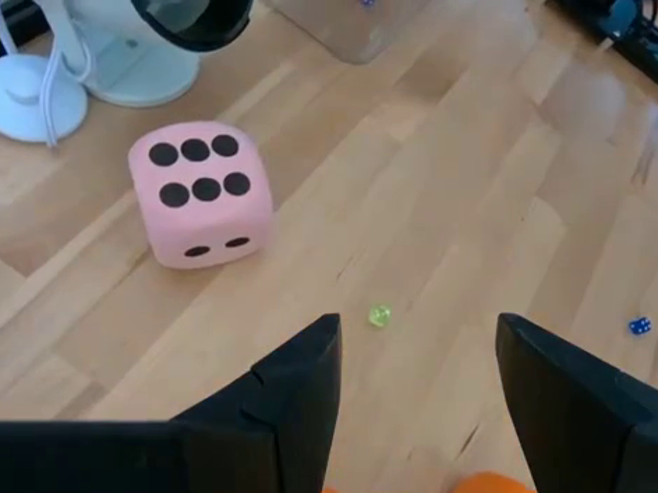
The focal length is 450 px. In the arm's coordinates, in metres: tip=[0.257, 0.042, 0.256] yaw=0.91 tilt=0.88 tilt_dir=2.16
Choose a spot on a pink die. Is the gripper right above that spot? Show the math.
Pink die: pixel (201, 194)
Where the gripper would land: (261, 432)
Gap right in the picture ≈ -0.067 m
Gap up in the picture ≈ 0.147 m
Picture right, in the arm's axes = (cos(yaw), sin(yaw)) = (cos(0.91), sin(0.91)) = (0.614, 0.790)
Picture up, in the arm's axes = (-sin(yaw), cos(yaw)) = (-0.790, 0.614)
Move = gap right · picture right + gap up · picture up = -0.067 · (0.614, 0.790) + 0.147 · (-0.790, 0.614) = (-0.157, 0.037) m
Goal = tip + move = (0.257, 0.042) + (-0.157, 0.037) = (0.100, 0.079) m
Length of the move = √((-0.157)² + 0.037²) = 0.161 m
Lined up (within 0.02 m)? 0.161 ≥ 0.02, so no
